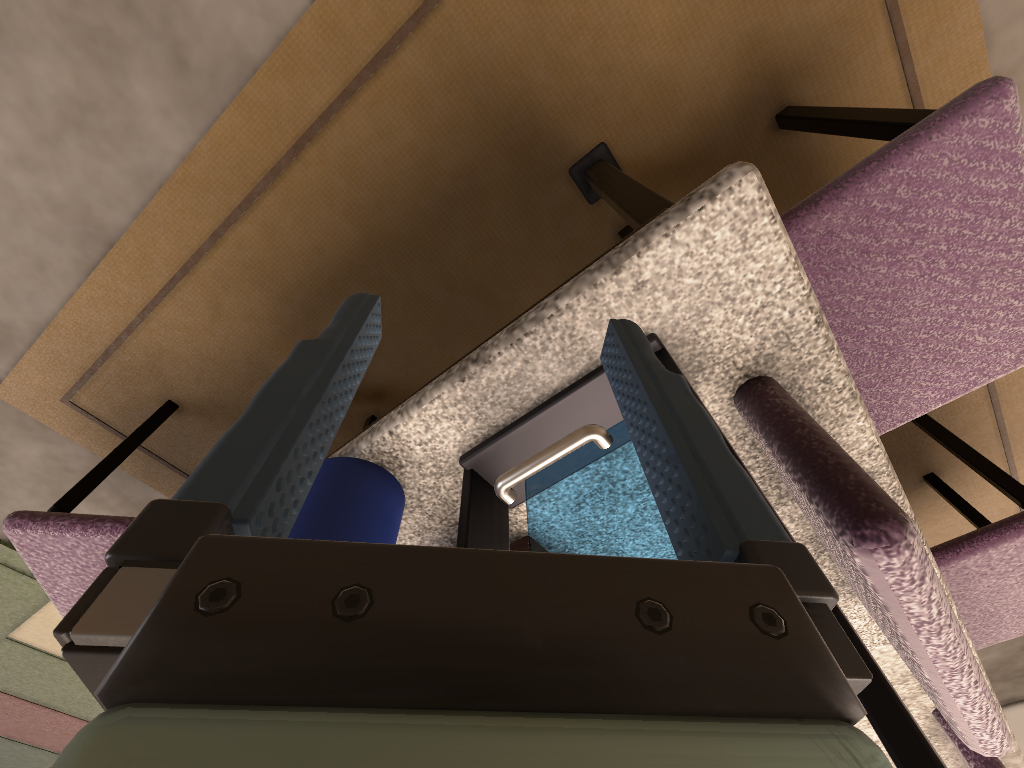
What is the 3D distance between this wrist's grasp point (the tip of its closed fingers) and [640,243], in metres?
0.300

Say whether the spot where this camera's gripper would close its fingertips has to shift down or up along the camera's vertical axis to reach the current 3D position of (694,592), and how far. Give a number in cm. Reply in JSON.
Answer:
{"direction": "down", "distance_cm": 4.8}

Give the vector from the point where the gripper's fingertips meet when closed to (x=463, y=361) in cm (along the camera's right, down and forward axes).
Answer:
(-4.6, -0.4, 32.8)

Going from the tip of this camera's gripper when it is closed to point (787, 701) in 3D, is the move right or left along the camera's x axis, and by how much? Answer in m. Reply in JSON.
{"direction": "right", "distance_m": 0.037}

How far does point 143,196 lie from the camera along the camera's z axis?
3.523ft

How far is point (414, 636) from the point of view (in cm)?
5.2

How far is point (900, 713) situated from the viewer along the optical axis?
183mm

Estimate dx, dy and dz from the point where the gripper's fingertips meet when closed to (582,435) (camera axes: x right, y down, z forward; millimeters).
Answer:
(62, 62, 200)

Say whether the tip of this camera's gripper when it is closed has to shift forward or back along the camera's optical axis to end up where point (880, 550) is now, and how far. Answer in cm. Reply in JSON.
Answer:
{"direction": "forward", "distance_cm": 15.8}

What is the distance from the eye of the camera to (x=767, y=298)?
442 mm

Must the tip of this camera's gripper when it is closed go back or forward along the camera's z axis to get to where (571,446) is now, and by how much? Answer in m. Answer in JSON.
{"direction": "forward", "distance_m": 0.204}

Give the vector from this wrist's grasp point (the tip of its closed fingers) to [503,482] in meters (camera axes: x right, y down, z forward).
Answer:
(-0.001, 0.105, 0.225)

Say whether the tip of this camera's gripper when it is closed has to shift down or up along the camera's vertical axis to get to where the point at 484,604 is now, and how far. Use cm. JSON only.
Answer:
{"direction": "down", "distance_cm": 4.7}

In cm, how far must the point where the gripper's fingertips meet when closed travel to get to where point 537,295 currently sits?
106.2

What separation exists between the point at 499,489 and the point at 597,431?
99 mm

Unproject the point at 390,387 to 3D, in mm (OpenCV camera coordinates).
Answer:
(-356, 10, 1344)

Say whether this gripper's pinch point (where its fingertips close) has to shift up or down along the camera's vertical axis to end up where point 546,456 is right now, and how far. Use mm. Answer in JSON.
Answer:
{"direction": "down", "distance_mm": 80}

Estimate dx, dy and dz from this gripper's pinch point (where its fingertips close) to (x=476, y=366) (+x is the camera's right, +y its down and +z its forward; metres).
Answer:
(-0.031, 0.002, 0.312)
